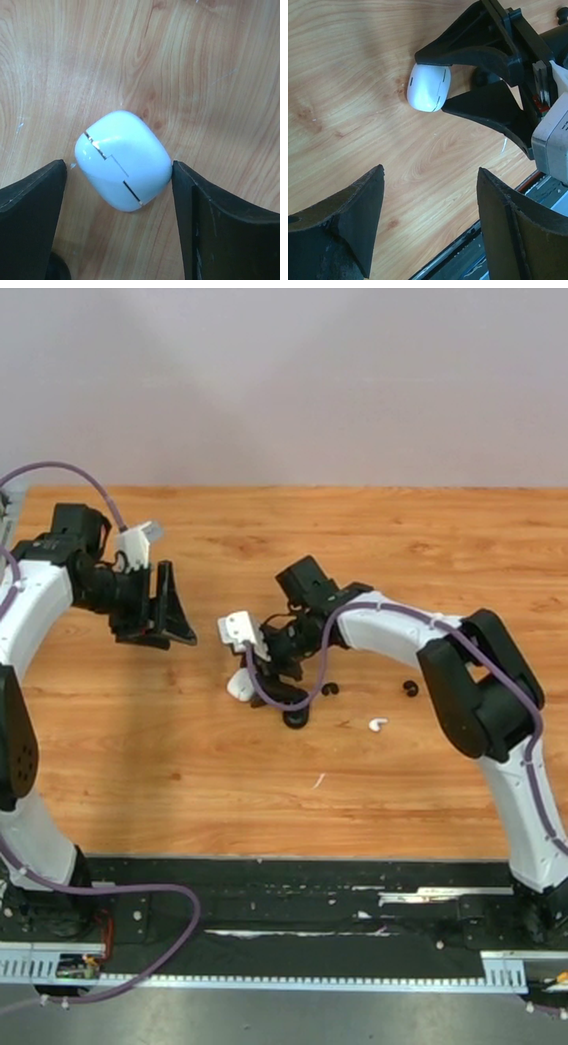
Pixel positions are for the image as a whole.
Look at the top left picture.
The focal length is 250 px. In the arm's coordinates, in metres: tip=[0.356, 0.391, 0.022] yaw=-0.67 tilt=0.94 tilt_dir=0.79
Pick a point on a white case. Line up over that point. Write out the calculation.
White case: pixel (124, 160)
Going straight down, the gripper lands at: (116, 169)
Offset right in the image: about 0.002 m
Offset up in the image: about 0.005 m
Image right, in the arm's axes = (cos(yaw), sin(yaw)) = (cos(-0.67), sin(-0.67)) = (0.784, -0.621)
Image up, in the arm's axes = (-sin(yaw), cos(yaw)) = (0.621, 0.784)
Move = offset right * image right + offset up * image up = 0.002 * (0.784, -0.621) + 0.005 * (0.621, 0.784) = (0.005, 0.003) m
Target = tip + move = (0.356, 0.391) + (0.005, 0.003) = (0.361, 0.394) m
Distance to move = sqrt(0.005^2 + 0.003^2) = 0.006 m
Lined up before the move (within 0.02 m)? 0.006 < 0.02, so yes
